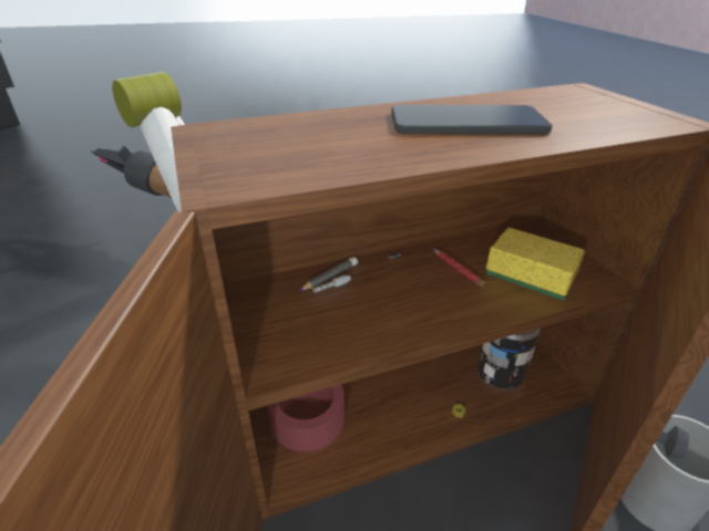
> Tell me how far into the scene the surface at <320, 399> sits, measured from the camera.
Approx. 682 mm
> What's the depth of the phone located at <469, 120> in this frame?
Approx. 455 mm
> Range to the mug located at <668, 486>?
Approx. 508 mm
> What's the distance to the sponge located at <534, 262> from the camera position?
Approx. 554 mm
